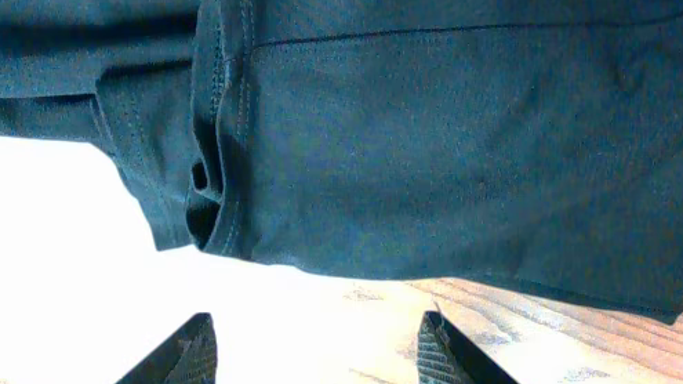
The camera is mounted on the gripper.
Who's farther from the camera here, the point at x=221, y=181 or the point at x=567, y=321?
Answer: point at x=567, y=321
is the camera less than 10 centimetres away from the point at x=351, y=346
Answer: nope
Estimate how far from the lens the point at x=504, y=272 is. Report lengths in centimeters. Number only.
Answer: 22.3
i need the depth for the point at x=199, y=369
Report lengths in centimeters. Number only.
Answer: 8.4
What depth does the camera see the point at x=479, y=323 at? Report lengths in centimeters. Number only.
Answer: 26.1
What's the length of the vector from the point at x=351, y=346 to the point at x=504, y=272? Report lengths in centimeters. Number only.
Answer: 10.1
